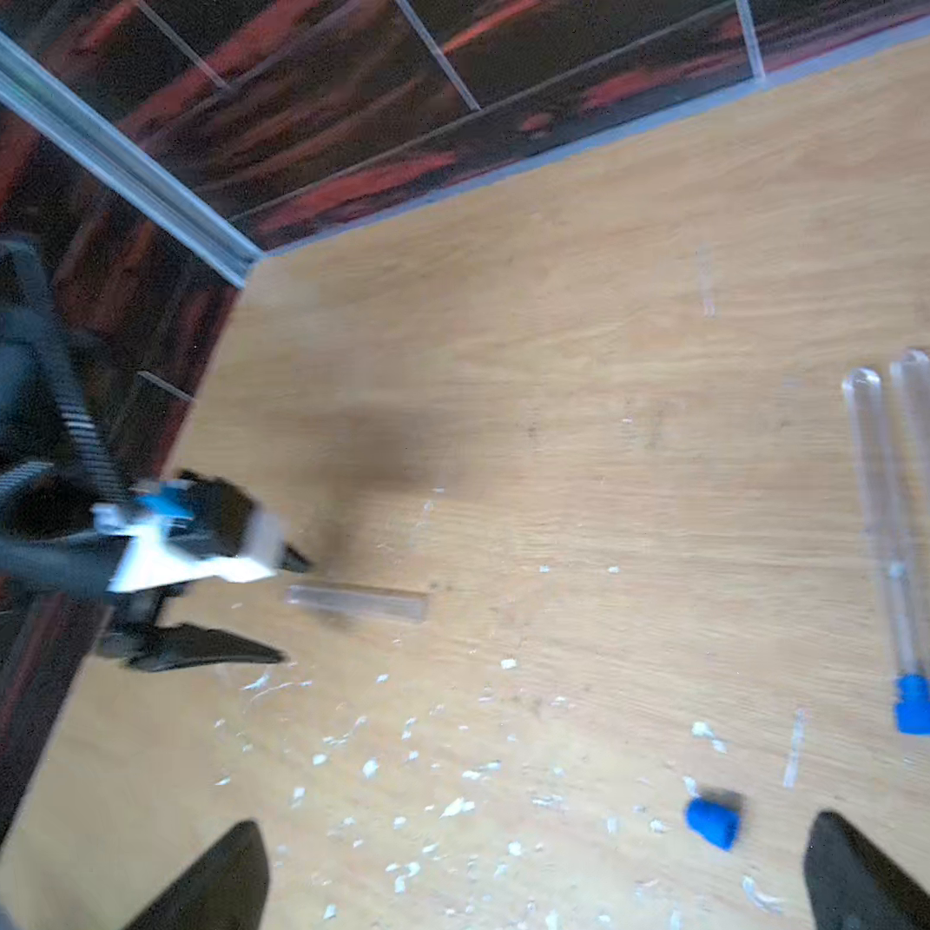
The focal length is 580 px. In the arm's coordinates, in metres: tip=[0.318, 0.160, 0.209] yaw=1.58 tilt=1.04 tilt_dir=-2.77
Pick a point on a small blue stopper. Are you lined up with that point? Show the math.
Small blue stopper: at (915, 710)
Spot straight below the gripper: (769, 843)
Error right in the image: about 0.064 m
Error up in the image: about 0.044 m
Image right, in the arm's axes = (cos(yaw), sin(yaw)) = (cos(1.58), sin(1.58)) = (-0.009, 1.000)
Image up, in the arm's axes = (-sin(yaw), cos(yaw)) = (-1.000, -0.009)
Move = error right * image right + error up * image up = 0.064 * (-0.009, 1.000) + 0.044 * (-1.000, -0.009) = (-0.045, 0.064) m
Goal = tip + move = (0.318, 0.160) + (-0.045, 0.064) = (0.273, 0.224) m
Distance to move = sqrt((-0.045)^2 + 0.064^2) = 0.078 m
Lined up (within 0.02 m)? 0.078 >= 0.02, so no
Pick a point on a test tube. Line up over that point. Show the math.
Test tube: at (863, 388)
Spot straight below the gripper: (769, 843)
Error right in the image: about 0.080 m
Error up in the image: about 0.188 m
Image right, in the arm's axes = (cos(yaw), sin(yaw)) = (cos(1.58), sin(1.58)) = (-0.009, 1.000)
Image up, in the arm's axes = (-sin(yaw), cos(yaw)) = (-1.000, -0.009)
Move = error right * image right + error up * image up = 0.080 * (-0.009, 1.000) + 0.188 * (-1.000, -0.009) = (-0.189, 0.078) m
Goal = tip + move = (0.318, 0.160) + (-0.189, 0.078) = (0.129, 0.238) m
Distance to move = sqrt((-0.189)^2 + 0.078^2) = 0.204 m
Lined up before the move (within 0.02 m)? 0.204 >= 0.02, so no
